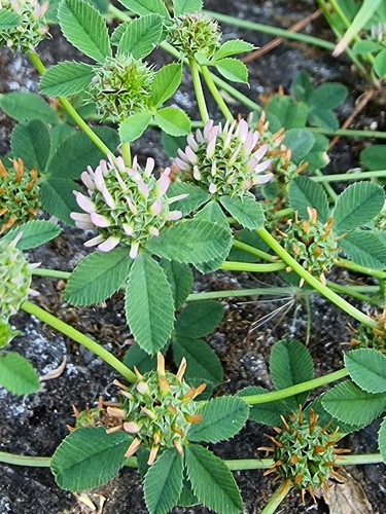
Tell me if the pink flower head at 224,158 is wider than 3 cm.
no
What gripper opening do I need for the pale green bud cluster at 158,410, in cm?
Around 1.0 cm across.
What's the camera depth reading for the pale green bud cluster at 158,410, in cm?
Roughly 11.9 cm from the viewpoint.
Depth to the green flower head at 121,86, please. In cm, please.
Estimated at 12.3 cm.
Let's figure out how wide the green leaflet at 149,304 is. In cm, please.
I'd put it at 0.6 cm.
